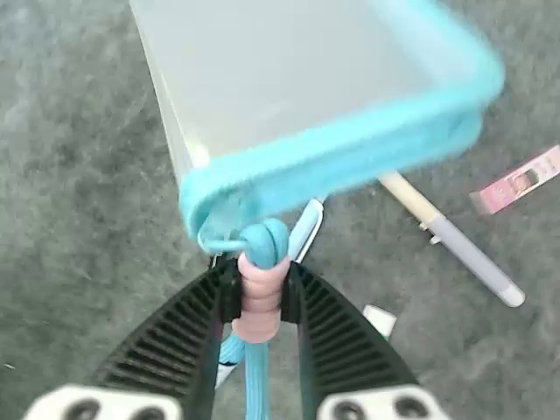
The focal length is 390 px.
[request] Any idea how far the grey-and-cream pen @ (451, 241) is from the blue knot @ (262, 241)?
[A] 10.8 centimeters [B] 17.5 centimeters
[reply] B
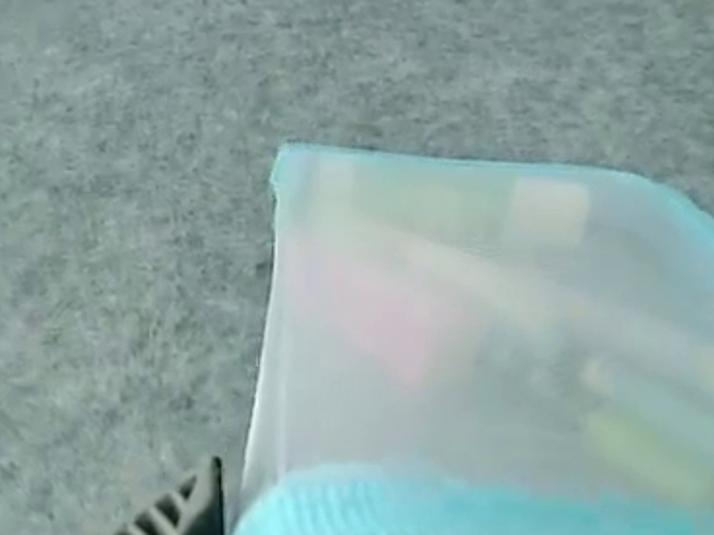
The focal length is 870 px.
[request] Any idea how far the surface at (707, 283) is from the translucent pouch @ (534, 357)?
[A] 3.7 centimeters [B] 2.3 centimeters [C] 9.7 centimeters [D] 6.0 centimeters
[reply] D
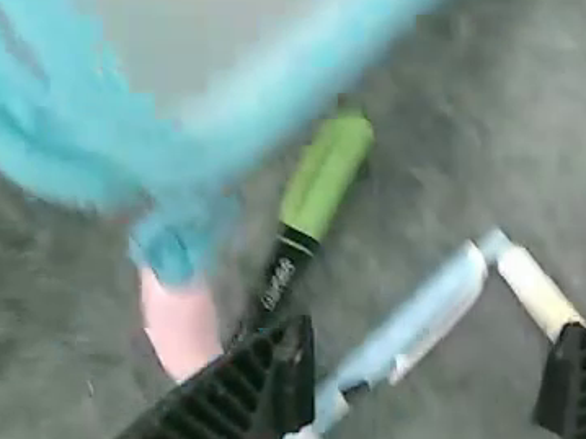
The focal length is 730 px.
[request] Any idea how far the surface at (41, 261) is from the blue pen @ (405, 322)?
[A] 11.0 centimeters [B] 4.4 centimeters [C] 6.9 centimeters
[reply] A
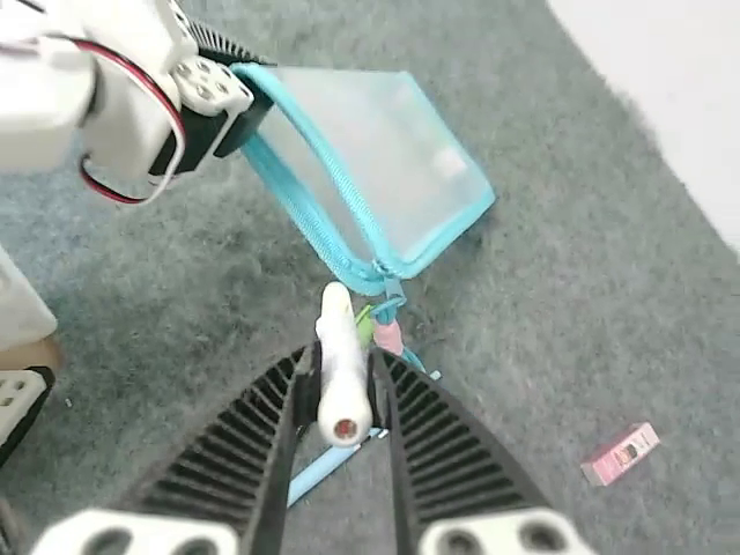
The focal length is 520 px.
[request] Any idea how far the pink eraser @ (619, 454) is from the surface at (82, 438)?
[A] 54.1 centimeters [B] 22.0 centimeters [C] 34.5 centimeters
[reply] C
